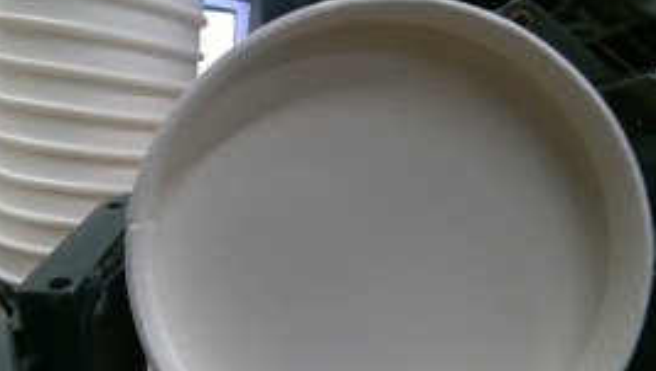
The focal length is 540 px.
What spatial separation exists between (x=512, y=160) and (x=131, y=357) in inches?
2.73

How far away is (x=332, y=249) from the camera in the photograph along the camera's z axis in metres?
0.09

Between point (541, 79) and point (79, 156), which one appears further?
point (79, 156)

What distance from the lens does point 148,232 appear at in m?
0.08

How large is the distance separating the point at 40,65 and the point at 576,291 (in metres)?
0.19

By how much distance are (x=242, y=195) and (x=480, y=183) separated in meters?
0.04

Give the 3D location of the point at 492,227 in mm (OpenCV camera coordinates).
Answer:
(26, 7, 87)

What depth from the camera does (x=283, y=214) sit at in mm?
86

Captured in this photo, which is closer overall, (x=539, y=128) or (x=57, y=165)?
(x=539, y=128)

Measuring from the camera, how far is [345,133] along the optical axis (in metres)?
0.09

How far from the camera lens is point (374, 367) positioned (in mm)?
83

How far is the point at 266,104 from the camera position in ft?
0.28

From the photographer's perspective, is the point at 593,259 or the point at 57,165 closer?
the point at 593,259

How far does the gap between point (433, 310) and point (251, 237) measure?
3.1 cm

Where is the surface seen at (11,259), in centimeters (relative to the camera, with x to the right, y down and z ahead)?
(-12.5, 2.9, 20.2)

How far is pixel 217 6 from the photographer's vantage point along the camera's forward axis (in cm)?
217.5

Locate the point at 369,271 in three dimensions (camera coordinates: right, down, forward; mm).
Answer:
(7, 14, 86)

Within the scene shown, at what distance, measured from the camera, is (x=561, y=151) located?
0.09m

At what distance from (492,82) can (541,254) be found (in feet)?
0.09

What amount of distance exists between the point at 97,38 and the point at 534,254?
0.17 m

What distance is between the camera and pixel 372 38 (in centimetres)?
8.3
